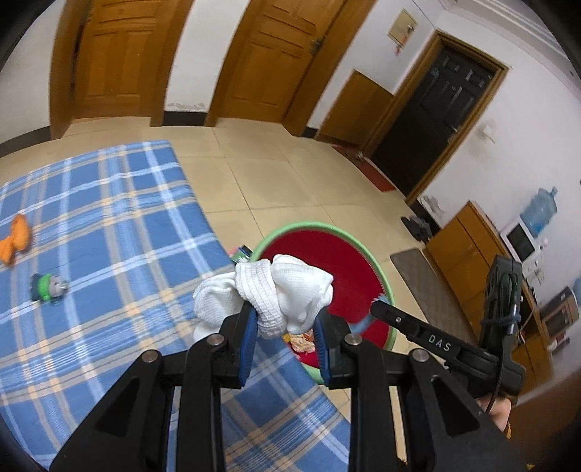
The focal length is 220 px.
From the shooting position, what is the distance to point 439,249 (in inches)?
57.10

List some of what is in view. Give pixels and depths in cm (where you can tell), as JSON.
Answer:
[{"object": "red basin", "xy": [363, 269], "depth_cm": 38.3}, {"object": "small green toy", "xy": [45, 287]}, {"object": "blue plaid cloth", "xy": [109, 225], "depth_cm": 19.7}, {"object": "bunched white sock", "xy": [280, 291], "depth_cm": 10.9}]

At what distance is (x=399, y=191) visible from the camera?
2.33 m

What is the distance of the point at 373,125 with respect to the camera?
2.29 meters

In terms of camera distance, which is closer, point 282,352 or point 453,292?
point 282,352

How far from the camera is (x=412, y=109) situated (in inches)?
78.37

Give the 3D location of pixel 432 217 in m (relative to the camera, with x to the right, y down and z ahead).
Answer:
(1.485, -0.237, 1.954)

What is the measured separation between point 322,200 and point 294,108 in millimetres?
1187

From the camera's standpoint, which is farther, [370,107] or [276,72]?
[370,107]

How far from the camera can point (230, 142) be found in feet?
4.96

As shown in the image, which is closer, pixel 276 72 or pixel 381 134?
pixel 276 72

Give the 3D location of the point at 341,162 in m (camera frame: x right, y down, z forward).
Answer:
(0.530, -0.768, 2.080)

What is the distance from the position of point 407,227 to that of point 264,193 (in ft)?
4.30

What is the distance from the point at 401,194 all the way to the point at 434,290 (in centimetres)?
132.2

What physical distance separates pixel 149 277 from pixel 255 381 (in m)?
0.14

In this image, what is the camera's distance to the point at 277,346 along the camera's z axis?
0.643 feet

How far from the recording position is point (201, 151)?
4.292 ft

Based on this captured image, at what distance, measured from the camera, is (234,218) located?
1059mm
